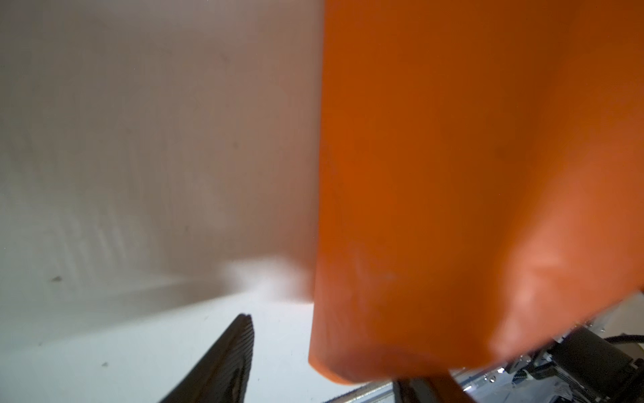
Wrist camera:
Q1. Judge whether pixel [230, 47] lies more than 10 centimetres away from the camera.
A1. No.

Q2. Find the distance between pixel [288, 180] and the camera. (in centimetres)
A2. The camera is 9.8 centimetres from pixel [288, 180].

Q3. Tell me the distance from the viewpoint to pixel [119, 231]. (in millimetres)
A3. Around 82 millimetres.

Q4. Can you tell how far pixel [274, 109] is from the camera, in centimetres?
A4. 8.5 centimetres or so.

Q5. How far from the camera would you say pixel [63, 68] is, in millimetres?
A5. 62 millimetres.

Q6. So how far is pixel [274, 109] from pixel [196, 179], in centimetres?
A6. That's roughly 3.8 centimetres.

